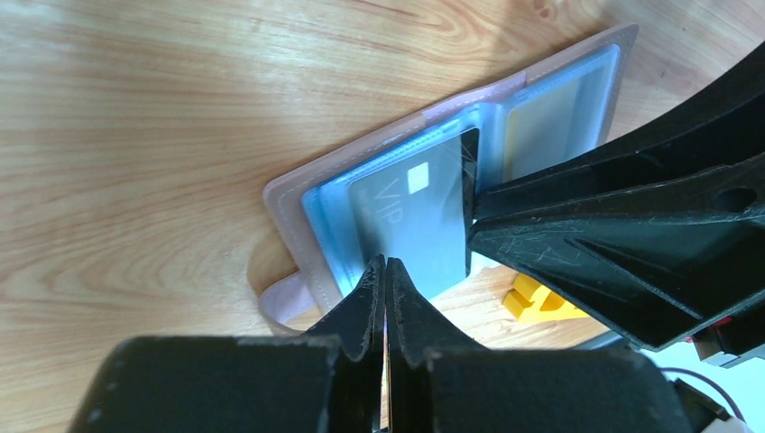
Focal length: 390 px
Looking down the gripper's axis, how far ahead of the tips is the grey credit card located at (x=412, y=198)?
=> 1.4 cm
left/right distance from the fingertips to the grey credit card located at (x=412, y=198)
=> 1.0 cm to the right
